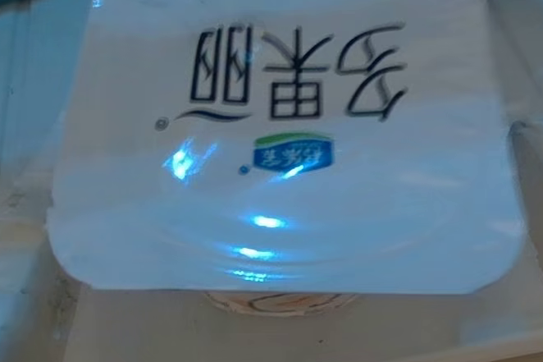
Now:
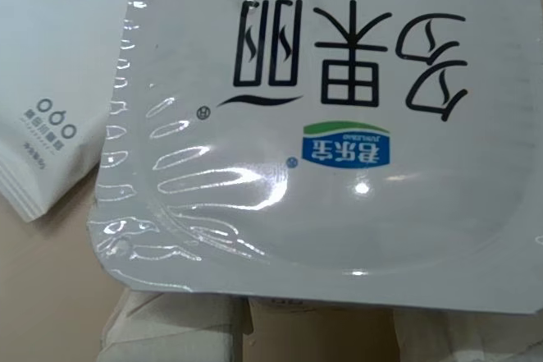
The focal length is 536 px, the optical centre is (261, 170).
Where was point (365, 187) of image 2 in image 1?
moved
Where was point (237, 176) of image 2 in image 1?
moved
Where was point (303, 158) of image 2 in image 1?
moved
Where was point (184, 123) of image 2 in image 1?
moved
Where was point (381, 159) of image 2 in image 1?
moved
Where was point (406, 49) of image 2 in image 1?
moved
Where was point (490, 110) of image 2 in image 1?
moved
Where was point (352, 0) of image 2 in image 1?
moved
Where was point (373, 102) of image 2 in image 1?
moved
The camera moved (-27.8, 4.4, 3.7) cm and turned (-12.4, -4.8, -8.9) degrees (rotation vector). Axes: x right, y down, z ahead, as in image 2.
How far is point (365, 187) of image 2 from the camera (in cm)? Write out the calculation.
Match in image 1: it moved, so can't triangulate
Depth by eye ≈ 7.3 cm
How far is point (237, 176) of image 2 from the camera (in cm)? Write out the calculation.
Match in image 1: it moved, so can't triangulate
Depth by eye ≈ 7.6 cm
